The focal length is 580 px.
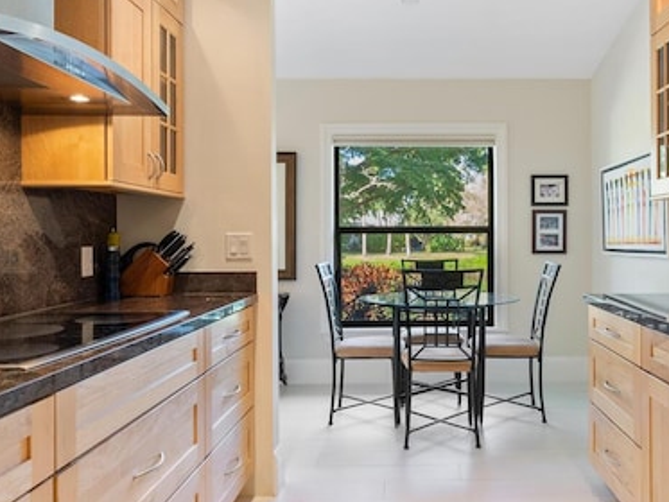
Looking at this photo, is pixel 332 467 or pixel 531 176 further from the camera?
pixel 531 176

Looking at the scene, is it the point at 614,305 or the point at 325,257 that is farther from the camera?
the point at 325,257

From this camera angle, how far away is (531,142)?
14.4 feet

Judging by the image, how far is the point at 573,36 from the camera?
376 cm

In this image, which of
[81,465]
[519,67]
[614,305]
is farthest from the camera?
[519,67]

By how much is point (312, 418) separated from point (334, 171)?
6.29ft

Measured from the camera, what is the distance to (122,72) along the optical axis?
1.76 metres

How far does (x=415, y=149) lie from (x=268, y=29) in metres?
2.16

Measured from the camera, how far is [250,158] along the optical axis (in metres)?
2.71

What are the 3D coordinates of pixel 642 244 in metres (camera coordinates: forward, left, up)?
(3.36, -1.91, 0.04)

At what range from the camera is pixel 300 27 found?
3.86m

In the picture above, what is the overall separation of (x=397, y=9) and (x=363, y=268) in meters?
2.01

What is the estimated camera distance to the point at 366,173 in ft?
15.4

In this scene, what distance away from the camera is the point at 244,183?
2716 millimetres

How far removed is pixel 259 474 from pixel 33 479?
5.40 feet

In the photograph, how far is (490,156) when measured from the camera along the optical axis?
4568mm

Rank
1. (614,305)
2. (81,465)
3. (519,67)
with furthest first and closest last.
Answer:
(519,67) > (614,305) > (81,465)

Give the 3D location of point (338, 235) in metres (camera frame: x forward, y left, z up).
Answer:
(4.74, -0.05, 0.13)

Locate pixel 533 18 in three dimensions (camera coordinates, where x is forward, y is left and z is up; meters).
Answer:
(3.60, -1.30, 1.51)

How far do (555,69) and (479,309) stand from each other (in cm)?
214

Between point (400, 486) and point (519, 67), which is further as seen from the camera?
point (519, 67)

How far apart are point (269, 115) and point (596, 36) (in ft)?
8.08

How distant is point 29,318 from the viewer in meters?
2.04
